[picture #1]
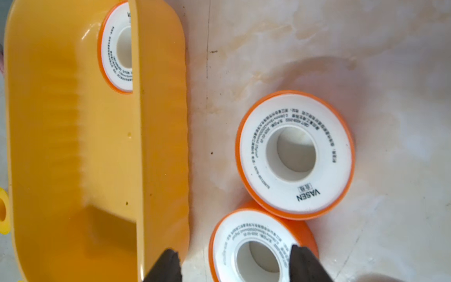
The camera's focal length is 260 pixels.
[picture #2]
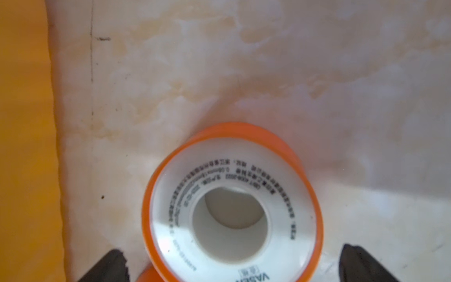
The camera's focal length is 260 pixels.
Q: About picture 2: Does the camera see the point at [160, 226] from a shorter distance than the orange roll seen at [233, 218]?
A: Yes
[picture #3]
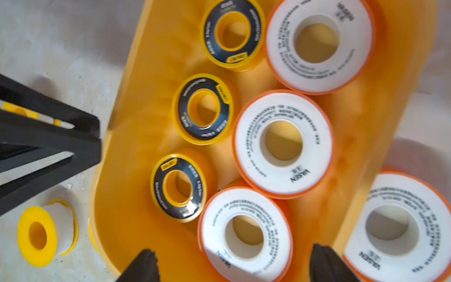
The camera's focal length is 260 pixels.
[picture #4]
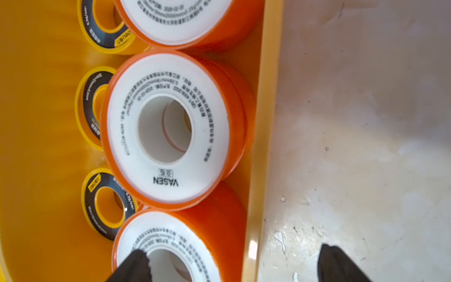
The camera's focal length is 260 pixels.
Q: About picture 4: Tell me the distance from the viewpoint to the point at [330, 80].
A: 14.3 centimetres
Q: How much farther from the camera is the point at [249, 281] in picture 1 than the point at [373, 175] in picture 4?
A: 4.3 centimetres
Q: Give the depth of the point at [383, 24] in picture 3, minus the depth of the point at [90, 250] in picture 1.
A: -11.7 centimetres
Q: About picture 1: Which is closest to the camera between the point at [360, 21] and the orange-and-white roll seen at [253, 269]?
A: The point at [360, 21]
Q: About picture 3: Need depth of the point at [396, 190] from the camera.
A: 16.8 centimetres
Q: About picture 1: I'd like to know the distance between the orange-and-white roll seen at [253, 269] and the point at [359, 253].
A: 7.2 centimetres
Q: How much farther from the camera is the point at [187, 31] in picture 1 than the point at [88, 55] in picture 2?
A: 8.9 centimetres
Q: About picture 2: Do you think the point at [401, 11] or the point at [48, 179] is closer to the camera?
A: The point at [401, 11]
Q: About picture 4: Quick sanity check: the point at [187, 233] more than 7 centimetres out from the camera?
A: Yes
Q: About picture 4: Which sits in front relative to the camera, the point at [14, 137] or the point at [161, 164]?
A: The point at [161, 164]
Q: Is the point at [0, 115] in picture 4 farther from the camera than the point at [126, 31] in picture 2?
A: Yes
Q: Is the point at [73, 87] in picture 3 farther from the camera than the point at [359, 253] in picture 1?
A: Yes
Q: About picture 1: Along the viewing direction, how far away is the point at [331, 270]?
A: 18.0 centimetres
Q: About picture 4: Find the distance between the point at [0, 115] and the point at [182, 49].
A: 12.6 centimetres
